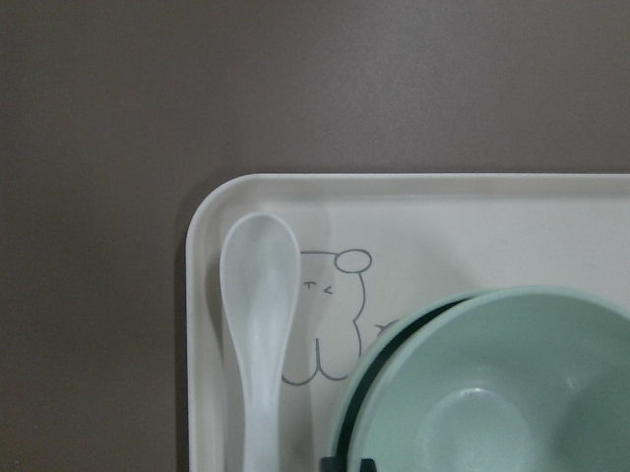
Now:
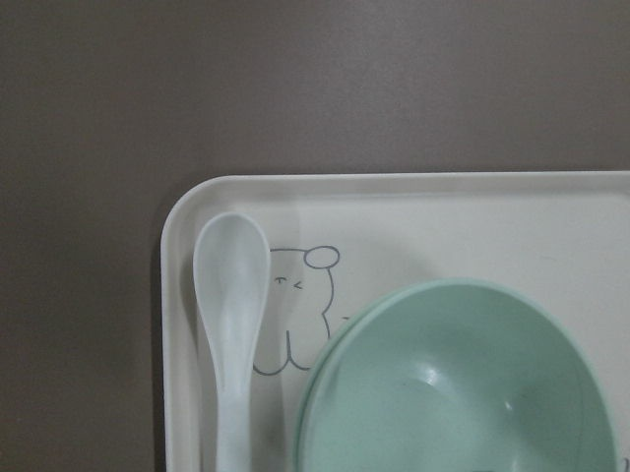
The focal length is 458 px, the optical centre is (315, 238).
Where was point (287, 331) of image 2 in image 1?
[317, 339]
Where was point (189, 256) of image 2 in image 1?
[215, 257]
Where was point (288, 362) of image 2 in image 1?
[318, 371]
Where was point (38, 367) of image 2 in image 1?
[56, 373]
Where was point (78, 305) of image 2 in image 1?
[98, 308]
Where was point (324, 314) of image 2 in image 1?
[355, 321]
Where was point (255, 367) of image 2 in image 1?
[283, 376]
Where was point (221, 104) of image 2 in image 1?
[249, 99]
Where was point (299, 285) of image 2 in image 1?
[329, 290]
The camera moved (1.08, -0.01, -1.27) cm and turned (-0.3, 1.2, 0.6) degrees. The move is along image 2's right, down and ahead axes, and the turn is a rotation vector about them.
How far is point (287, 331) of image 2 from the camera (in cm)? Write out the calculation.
In image 1: (317, 339)
Lens distortion: small
With the camera's turn undone = (317, 339) rotated by (0.3, -1.2, -0.6) degrees = (308, 337)
Disparity in x = 308 − 287 = 21 px
Pixels from centre = 308 − 315 = -7 px
Depth = (focal length × move right − pixels from centre × move ahead) ÷ disparity = (458 × 1.08 − (-7) × (-1.27)) ÷ 21 = (494.64 − 8.89) ÷ 21 = 485.75 ÷ 21 = 23.1 cm
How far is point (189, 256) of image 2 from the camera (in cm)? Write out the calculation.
In image 1: (215, 257)
Lens distortion: small
With the camera's turn undone = (215, 257) rotated by (0.3, -1.2, -0.6) degrees = (205, 256)
Disparity in x = 205 − 189 = 16 px
Pixels from centre = 205 − 315 = -110 px
Depth = (focal length × move right − pixels from centre × move ahead) ÷ disparity = (458 × 1.08 − (-110) × (-1.27)) ÷ 16 = (494.64 − 139.7) ÷ 16 = 354.94 ÷ 16 = 22.2 cm
